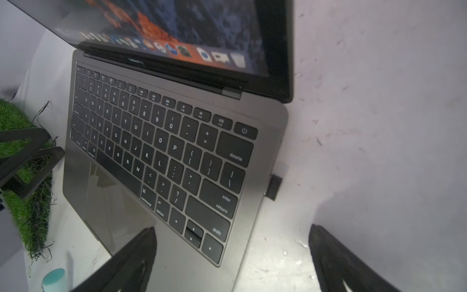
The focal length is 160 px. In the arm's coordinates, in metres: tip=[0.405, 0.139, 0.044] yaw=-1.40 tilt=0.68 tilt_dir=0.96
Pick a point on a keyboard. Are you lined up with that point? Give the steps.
Keyboard: at (159, 143)
Spot straight below the gripper: (246, 221)
Offset right in the image ≈ -0.084 m
Offset up in the image ≈ 0.049 m
Image right, in the arm's axes = (cos(yaw), sin(yaw)) = (cos(-1.40), sin(-1.40)) = (0.170, -0.985)
Image up, in the arm's axes = (-sin(yaw), cos(yaw)) = (0.985, 0.170)
Move = offset right × image right + offset up × image up = -0.084 × (0.170, -0.985) + 0.049 × (0.985, 0.170) = (0.034, 0.091) m
Target = tip + move = (0.405, 0.139) + (0.034, 0.091) = (0.439, 0.230) m
Distance to move = √(0.034² + 0.091²) = 0.097 m
Lined up (within 0.02 m)? 0.097 ≥ 0.02, so no
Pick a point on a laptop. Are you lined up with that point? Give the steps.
Laptop: at (180, 78)
Spot straight below the gripper: (246, 221)
Offset right in the image ≈ -0.057 m
Offset up in the image ≈ 0.099 m
Image right, in the arm's axes = (cos(yaw), sin(yaw)) = (cos(-1.40), sin(-1.40)) = (0.170, -0.985)
Image up, in the arm's axes = (-sin(yaw), cos(yaw)) = (0.985, 0.170)
Move = offset right × image right + offset up × image up = -0.057 × (0.170, -0.985) + 0.099 × (0.985, 0.170) = (0.088, 0.073) m
Target = tip + move = (0.405, 0.139) + (0.088, 0.073) = (0.493, 0.212) m
Distance to move = √(0.088² + 0.073²) = 0.114 m
Lined up (within 0.02 m)? 0.114 ≥ 0.02, so no
